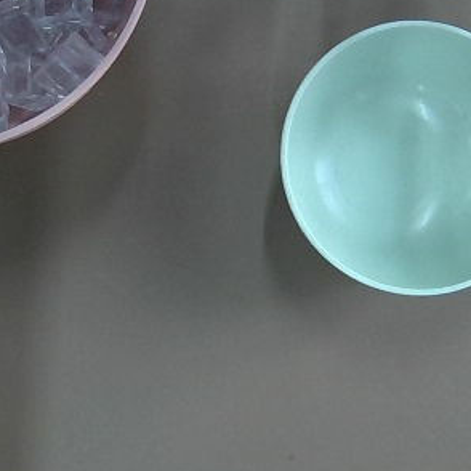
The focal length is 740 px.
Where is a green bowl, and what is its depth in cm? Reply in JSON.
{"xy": [418, 143], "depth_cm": 40.8}
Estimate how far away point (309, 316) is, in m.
0.408
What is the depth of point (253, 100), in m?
0.413
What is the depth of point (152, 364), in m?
0.401
